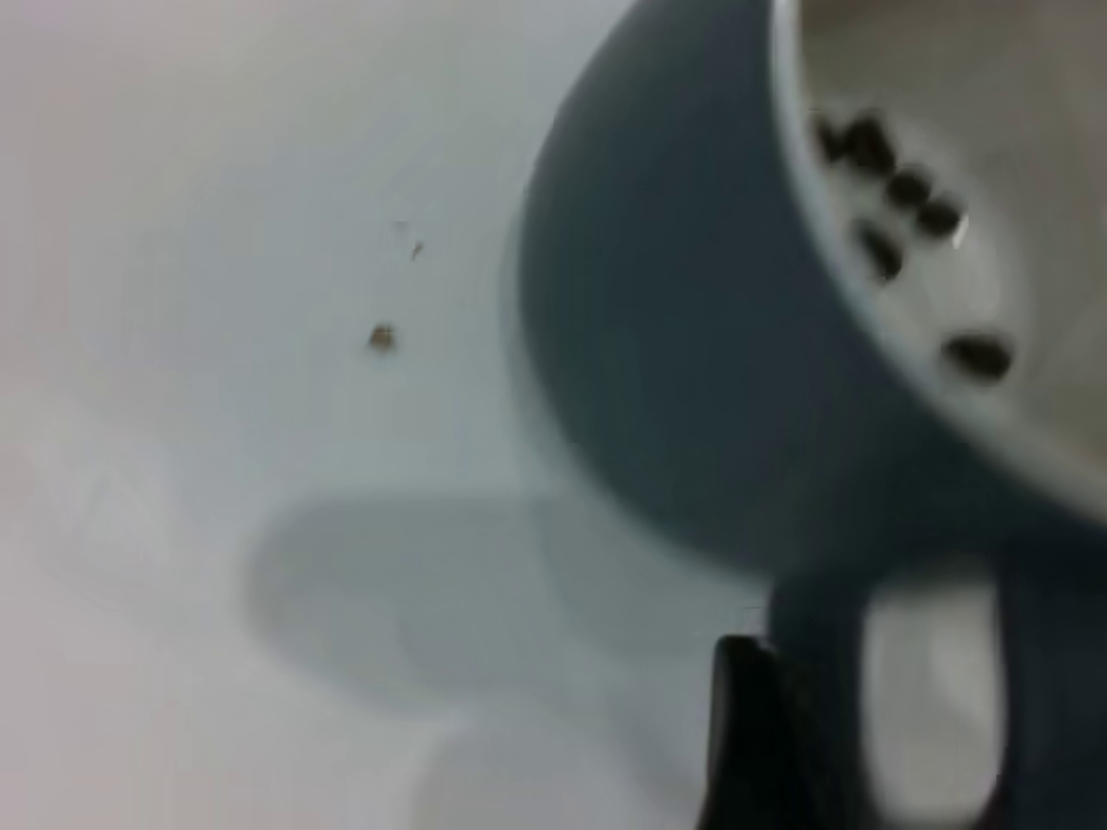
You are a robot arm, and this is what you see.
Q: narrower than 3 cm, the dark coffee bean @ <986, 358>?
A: yes
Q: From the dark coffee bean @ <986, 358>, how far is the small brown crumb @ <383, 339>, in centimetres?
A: The estimated distance from the small brown crumb @ <383, 339> to the dark coffee bean @ <986, 358> is 11.1 cm.
